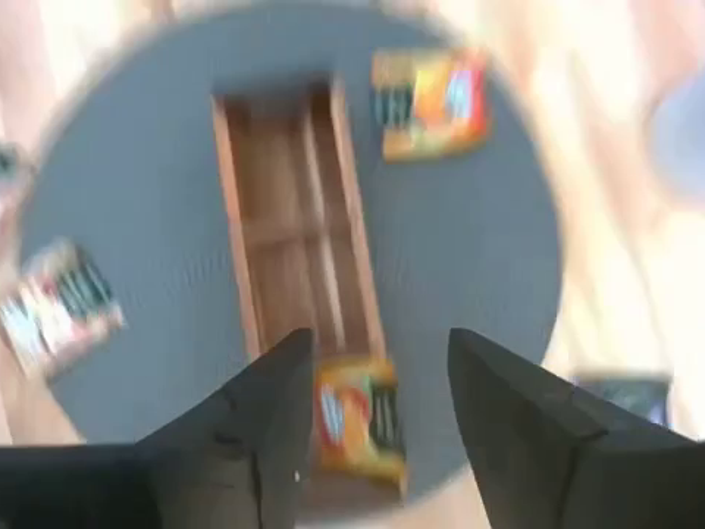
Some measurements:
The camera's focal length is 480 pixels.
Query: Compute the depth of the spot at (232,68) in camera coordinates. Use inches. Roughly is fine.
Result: 13 in.
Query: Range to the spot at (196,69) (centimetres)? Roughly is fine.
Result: 33 cm.
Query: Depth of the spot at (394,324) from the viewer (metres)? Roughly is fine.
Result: 0.32 m.
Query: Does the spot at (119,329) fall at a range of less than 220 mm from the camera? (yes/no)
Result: No.
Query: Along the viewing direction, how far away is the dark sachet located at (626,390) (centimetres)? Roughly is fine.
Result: 32 cm.
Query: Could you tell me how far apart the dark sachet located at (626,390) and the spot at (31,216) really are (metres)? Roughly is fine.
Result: 0.42 m.
